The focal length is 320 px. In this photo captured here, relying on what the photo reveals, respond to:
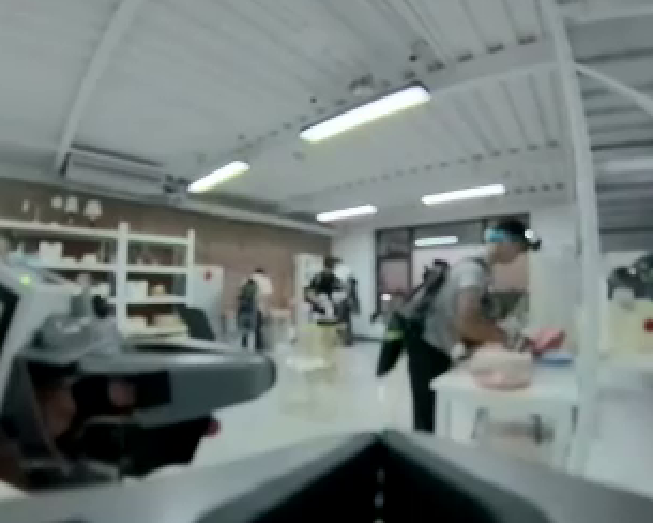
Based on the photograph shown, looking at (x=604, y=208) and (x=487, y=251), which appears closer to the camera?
(x=604, y=208)

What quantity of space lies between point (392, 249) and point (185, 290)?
3.305 metres

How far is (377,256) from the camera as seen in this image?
17.478 ft

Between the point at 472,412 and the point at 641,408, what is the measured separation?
5.906 feet

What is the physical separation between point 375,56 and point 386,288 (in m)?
3.676

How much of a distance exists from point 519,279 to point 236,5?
5.716 m

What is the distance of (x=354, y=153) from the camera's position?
4053mm

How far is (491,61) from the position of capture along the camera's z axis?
6.309 feet

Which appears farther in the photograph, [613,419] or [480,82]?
[480,82]

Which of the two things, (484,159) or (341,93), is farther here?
(484,159)

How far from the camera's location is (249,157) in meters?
3.778

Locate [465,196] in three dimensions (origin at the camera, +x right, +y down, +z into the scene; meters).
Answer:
(2.017, -0.982, 4.366)

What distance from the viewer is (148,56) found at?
2.179 metres

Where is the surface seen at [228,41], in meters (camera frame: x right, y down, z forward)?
(-0.754, -1.572, 2.084)

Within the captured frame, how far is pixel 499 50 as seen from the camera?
188.6 cm

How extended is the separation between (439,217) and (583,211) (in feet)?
14.623

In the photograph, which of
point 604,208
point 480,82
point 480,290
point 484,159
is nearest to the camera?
point 604,208

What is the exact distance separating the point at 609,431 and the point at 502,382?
0.471m

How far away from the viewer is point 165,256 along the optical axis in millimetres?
4872

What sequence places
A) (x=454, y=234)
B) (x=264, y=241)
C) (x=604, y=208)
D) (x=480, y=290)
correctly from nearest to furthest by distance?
(x=604, y=208) < (x=480, y=290) < (x=454, y=234) < (x=264, y=241)

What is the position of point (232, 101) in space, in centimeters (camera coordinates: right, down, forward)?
(-92.3, -150.3, 290.0)

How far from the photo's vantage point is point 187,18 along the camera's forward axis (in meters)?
1.826

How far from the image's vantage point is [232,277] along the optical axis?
5663mm
